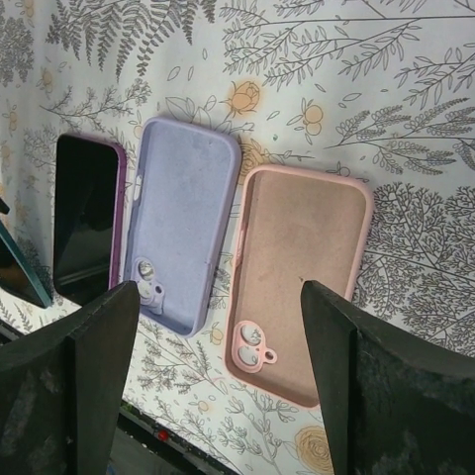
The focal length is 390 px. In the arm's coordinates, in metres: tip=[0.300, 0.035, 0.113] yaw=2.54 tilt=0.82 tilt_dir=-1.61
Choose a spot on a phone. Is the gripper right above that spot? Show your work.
Phone: at (91, 165)
Going straight down, the gripper lands at: (300, 243)
Offset right in the image: about -0.168 m
Offset up in the image: about 0.047 m
Image right, in the arm's axes = (cos(yaw), sin(yaw)) = (cos(2.54), sin(2.54)) = (-0.824, 0.566)
Image up, in the arm's axes = (-sin(yaw), cos(yaw)) = (-0.566, -0.824)
Move = offset right * image right + offset up * image up = -0.168 * (-0.824, 0.566) + 0.047 * (-0.566, -0.824) = (0.112, -0.134) m
Target = tip + move = (0.300, 0.035) + (0.112, -0.134) = (0.412, -0.099) m
Length of the move = sqrt(0.112^2 + (-0.134)^2) = 0.175 m
Lined up (within 0.02 m)? 0.175 >= 0.02, so no
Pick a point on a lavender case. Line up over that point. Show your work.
Lavender case: at (188, 168)
Going straight down, the gripper lands at: (300, 243)
Offset right in the image: about -0.079 m
Offset up in the image: about 0.044 m
Image right, in the arm's axes = (cos(yaw), sin(yaw)) = (cos(2.54), sin(2.54)) = (-0.824, 0.566)
Image up, in the arm's axes = (-sin(yaw), cos(yaw)) = (-0.566, -0.824)
Move = offset right * image right + offset up * image up = -0.079 * (-0.824, 0.566) + 0.044 * (-0.566, -0.824) = (0.040, -0.081) m
Target = tip + move = (0.300, 0.035) + (0.040, -0.081) = (0.340, -0.046) m
Length of the move = sqrt(0.040^2 + (-0.081)^2) = 0.090 m
Already lined up (within 0.02 m)? 0.090 >= 0.02, so no
